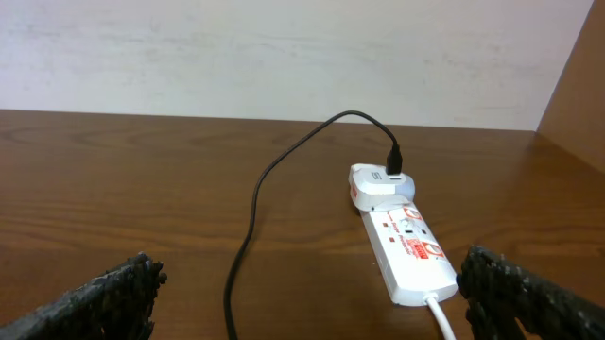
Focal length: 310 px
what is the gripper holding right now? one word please nothing
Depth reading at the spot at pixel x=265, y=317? Close to 0.256 m.
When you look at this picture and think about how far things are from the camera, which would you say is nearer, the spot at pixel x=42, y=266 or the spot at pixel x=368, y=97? The spot at pixel x=42, y=266, it seems.
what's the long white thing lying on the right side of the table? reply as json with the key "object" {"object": "power strip"}
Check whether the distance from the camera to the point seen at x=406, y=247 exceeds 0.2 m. Yes
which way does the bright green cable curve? the cable is black, not green
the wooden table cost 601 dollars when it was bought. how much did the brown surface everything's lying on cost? 601 dollars
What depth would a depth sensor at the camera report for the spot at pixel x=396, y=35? Approximately 0.543 m.
